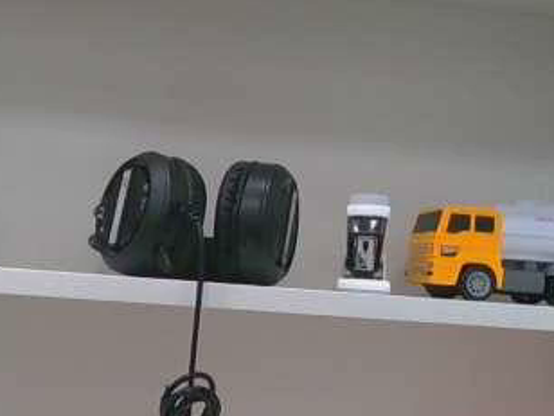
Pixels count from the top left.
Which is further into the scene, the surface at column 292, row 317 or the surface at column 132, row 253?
the surface at column 292, row 317
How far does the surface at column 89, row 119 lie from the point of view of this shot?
roughly 0.720 m
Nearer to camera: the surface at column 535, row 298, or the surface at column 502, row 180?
the surface at column 535, row 298
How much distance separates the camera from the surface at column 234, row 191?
roughly 0.533 m
